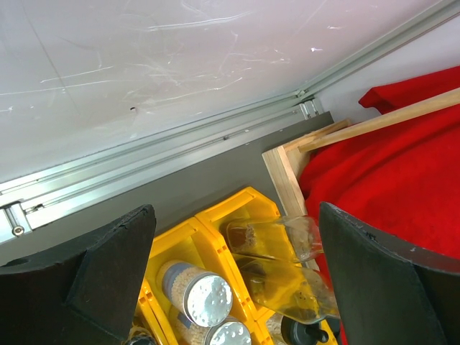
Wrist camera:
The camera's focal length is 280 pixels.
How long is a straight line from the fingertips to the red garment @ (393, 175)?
roughly 36.0 cm
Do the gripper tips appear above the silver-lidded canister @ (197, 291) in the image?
yes
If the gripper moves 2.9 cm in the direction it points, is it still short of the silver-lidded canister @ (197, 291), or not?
no
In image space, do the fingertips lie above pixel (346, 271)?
yes
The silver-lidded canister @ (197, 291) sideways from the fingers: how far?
left 4.2 cm
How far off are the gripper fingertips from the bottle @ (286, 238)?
roughly 22.2 cm
